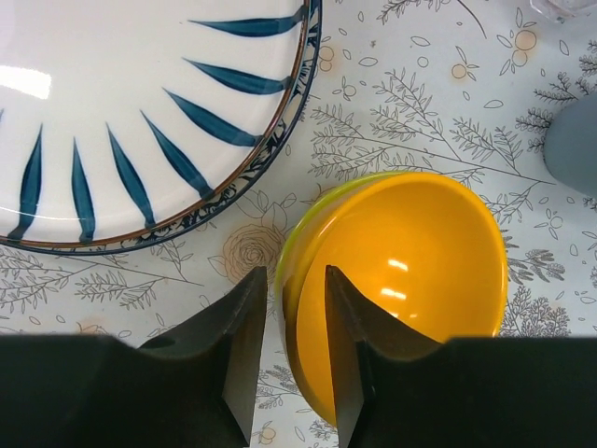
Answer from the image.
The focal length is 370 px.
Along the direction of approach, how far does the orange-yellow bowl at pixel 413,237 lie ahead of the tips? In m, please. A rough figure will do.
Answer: 0.04 metres along the approach axis.
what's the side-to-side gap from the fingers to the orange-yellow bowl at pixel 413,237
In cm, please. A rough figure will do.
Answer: Approximately 6 centimetres right.
